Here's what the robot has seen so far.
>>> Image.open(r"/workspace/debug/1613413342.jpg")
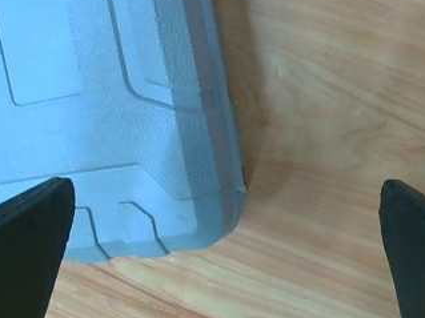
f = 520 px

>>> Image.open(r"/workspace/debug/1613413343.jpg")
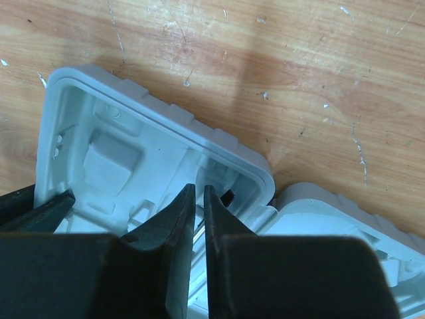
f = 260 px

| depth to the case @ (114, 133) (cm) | 14.9 |
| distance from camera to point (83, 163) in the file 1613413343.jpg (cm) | 16.2 |
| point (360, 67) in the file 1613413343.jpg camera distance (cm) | 11.2 |
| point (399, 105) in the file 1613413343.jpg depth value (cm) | 11.8 |
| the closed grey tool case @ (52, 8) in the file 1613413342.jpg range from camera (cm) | 19.1 |
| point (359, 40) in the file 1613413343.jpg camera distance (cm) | 10.7 |
